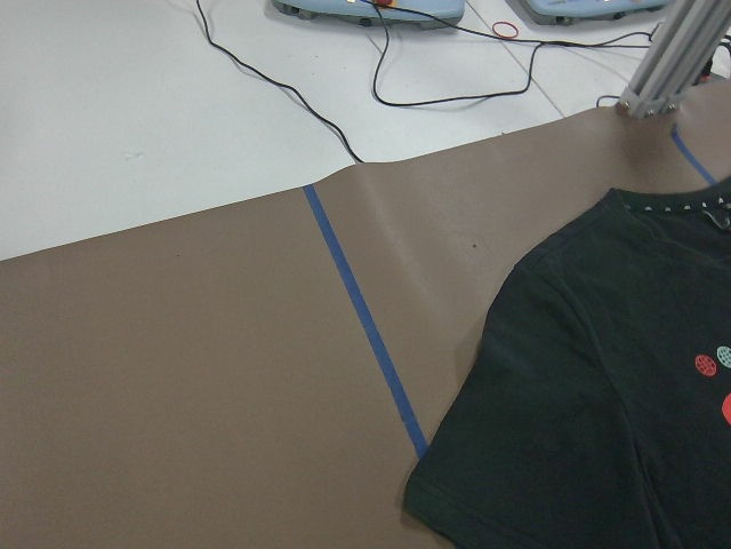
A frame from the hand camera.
> How far does point (222, 169) lie from the point of view of this shot? (Unit: centimetres)
Close to 64.1 centimetres.
> Find the depth of point (696, 124). (Unit: centimetres)
About 59.0 centimetres.
> Please report the distance between the lens and point (586, 333). (Unit: centimetres)
That's 43.2 centimetres.
